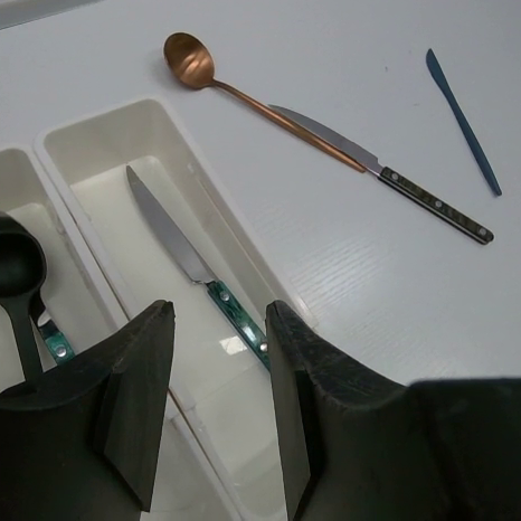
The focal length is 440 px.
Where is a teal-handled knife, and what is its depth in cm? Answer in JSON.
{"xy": [386, 174], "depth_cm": 39.4}
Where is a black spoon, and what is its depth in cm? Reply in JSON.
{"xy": [6, 264], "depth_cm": 28.0}
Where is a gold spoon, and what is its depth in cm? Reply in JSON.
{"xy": [190, 62], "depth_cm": 38.5}
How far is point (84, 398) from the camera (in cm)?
6.9
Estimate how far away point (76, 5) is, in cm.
42.4
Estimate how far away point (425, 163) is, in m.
0.416
